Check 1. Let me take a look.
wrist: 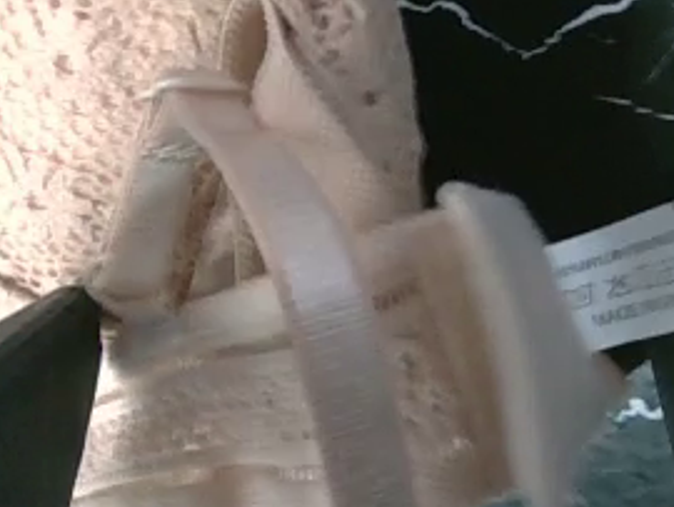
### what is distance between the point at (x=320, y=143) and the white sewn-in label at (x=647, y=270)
4.6 cm.

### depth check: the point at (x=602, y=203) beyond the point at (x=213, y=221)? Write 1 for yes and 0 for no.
1

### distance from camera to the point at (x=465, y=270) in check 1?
11.3 cm.

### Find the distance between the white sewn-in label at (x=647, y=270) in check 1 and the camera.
12.6 cm.

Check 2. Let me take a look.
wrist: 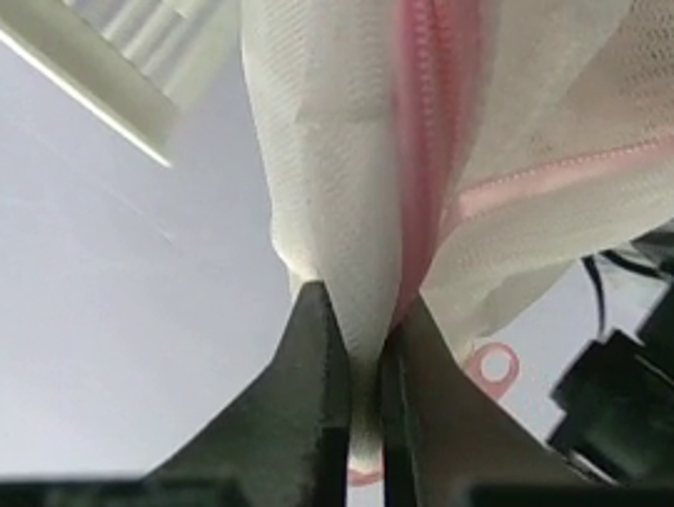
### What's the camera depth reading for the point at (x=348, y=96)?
12.1 cm.

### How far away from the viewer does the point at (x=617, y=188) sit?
16.6 cm.

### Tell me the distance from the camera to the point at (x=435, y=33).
11.5 cm.

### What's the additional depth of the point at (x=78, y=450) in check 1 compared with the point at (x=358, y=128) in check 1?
2.2 cm.

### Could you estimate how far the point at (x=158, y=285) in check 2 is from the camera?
82.5 cm.

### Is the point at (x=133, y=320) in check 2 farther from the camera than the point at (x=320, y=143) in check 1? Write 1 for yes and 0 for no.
1

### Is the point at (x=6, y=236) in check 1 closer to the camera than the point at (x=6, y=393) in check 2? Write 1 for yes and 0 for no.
1

